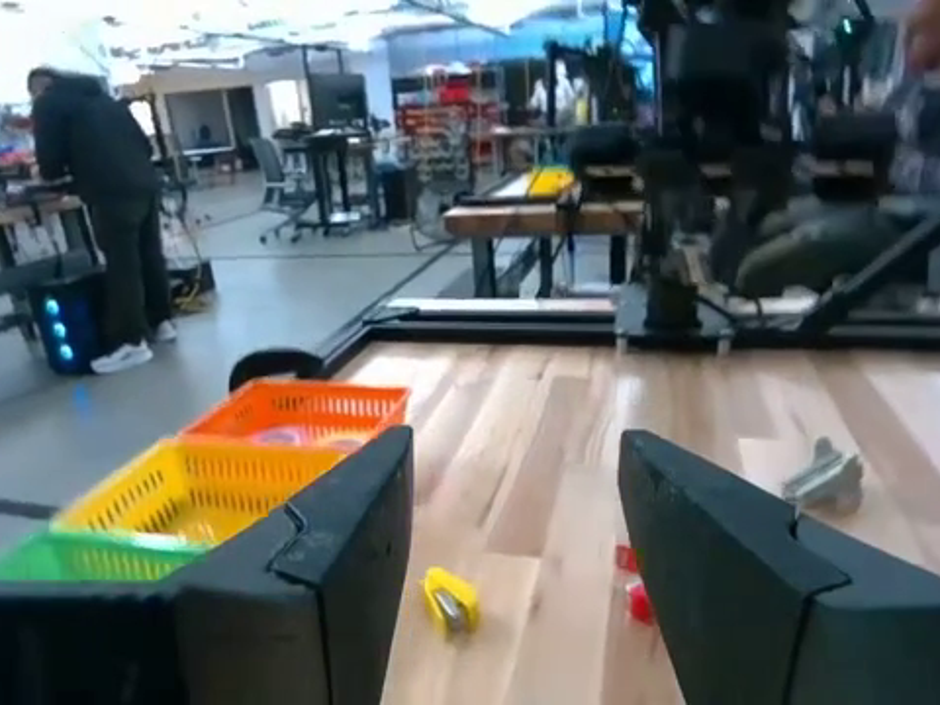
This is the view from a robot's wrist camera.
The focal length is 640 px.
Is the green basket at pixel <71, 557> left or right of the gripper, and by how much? Roughly 23.5 cm left for the green basket at pixel <71, 557>.
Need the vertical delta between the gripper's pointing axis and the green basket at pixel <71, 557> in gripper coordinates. Offset is 17.6 cm down.
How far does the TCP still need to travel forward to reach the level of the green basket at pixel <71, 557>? It's 20.4 cm.
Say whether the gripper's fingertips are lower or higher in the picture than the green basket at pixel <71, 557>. In the picture, the gripper's fingertips appear higher than the green basket at pixel <71, 557>.
